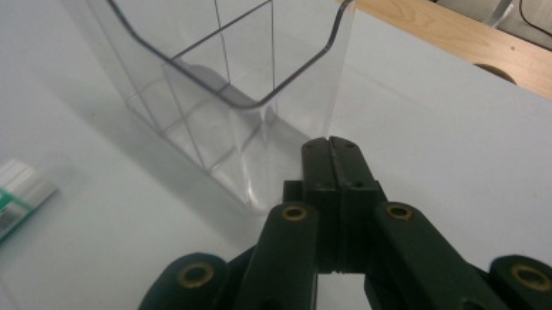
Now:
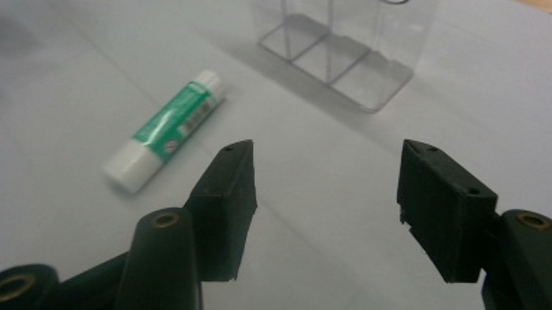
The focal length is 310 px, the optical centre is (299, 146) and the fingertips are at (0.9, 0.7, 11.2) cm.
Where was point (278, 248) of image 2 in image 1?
out of view
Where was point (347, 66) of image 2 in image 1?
[229, 150]
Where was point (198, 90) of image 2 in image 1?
out of view
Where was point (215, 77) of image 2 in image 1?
[27, 170]
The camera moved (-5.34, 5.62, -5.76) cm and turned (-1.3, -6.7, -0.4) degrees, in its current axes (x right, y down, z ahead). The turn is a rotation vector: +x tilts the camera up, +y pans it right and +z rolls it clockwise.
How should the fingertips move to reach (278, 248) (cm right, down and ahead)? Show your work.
Same point in image 1: out of view, so can't triangulate
Depth by eye ≈ 17.5 cm
Right of the camera = (x - centre x) * depth / focal length = (278 - 299) * 17.5 / 310 = -1.2 cm
Down from the camera = (y - centre y) * depth / focal length = (248 - 146) * 17.5 / 310 = 5.8 cm
From the fingertips = (right, down, depth) - fingertips = (-1.2, 5.8, 17.5) - (0.9, 0.7, 11.2) = (-2.1, 5.1, 6.3) cm
If I closed now, would that point be between the fingertips? no
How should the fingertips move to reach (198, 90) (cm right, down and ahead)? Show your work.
Same point in image 1: out of view, so can't triangulate
Depth by eye ≈ 21.1 cm
Right of the camera = (x - centre x) * depth / focal length = (198 - 299) * 21.1 / 310 = -6.9 cm
Down from the camera = (y - centre y) * depth / focal length = (90 - 146) * 21.1 / 310 = -3.8 cm
From the fingertips = (right, down, depth) - fingertips = (-6.9, -3.8, 21.1) - (0.9, 0.7, 11.2) = (-7.8, -4.5, 9.9) cm
If I closed now, would that point be between the fingertips? no
